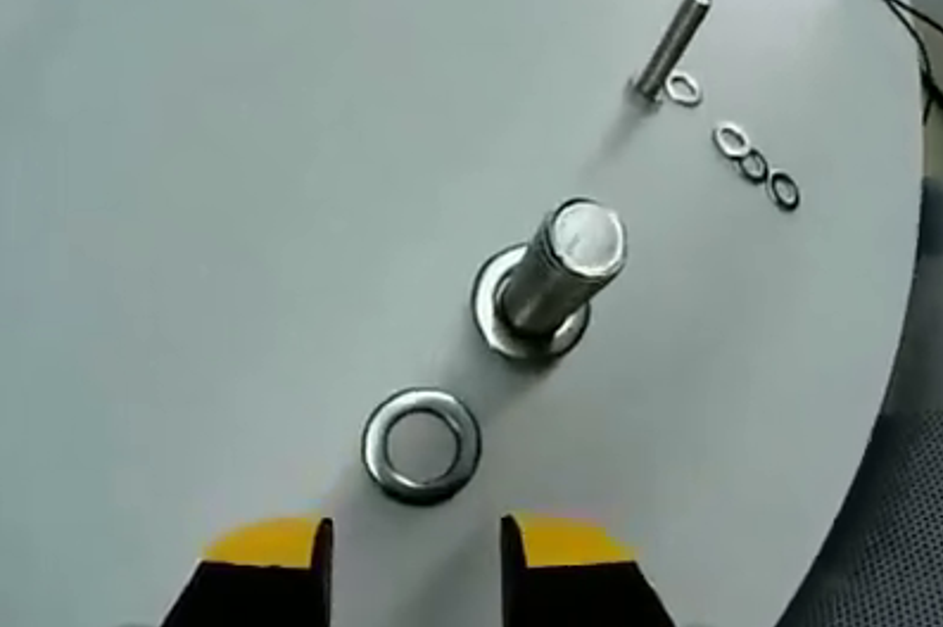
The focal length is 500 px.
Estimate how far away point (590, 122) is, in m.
0.180
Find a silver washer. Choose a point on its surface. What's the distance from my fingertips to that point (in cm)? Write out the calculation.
Where the fingertips would meet: at (399, 491), depth ≈ 12.4 cm
Silver washer: at (442, 407), depth ≈ 15.2 cm
Ahead = object depth − fingertip depth = 15.2 − 12.4 = 2.8 cm
Right of the fingertips ≈ 1.3 cm
Down from the fingertips ≈ -1.7 cm
Straight-line distance = √(ahead² + right² + down²) = √(2.8² + 1.3² + (-1.7)²) = 3.5 cm
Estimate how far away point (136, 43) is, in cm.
19.9
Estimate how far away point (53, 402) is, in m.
0.154
